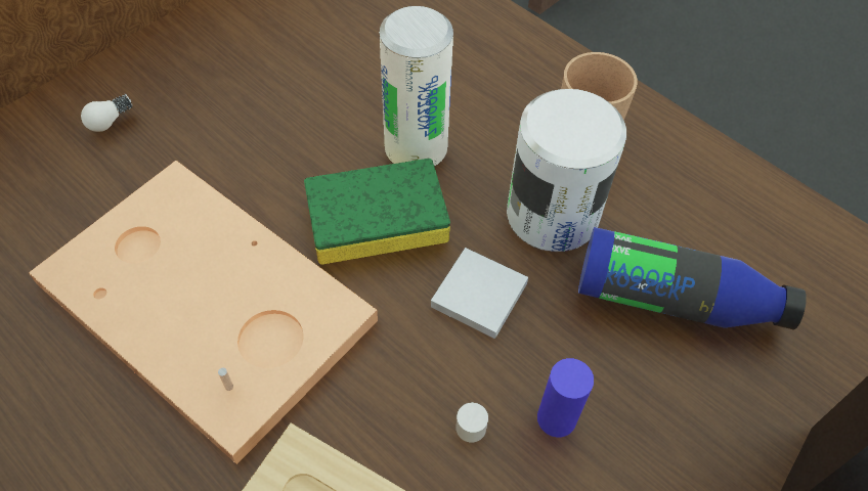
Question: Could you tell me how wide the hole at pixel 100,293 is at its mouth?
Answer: 9 millimeters

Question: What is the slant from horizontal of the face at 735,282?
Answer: 15°

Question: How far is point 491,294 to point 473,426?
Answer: 108 millimeters

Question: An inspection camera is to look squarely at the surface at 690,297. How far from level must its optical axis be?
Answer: 35°

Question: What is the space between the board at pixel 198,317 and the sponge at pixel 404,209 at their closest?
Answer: 8 millimeters

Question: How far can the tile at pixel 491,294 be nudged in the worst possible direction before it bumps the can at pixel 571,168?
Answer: 31 millimeters

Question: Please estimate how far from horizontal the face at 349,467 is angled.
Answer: 0°

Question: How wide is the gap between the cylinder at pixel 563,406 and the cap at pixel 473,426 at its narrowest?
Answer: 36 millimeters

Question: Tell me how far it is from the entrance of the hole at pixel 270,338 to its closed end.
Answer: 5 millimeters

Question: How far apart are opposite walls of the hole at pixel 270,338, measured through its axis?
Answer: 46 millimeters

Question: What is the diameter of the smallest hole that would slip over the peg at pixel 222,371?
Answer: 6 millimeters

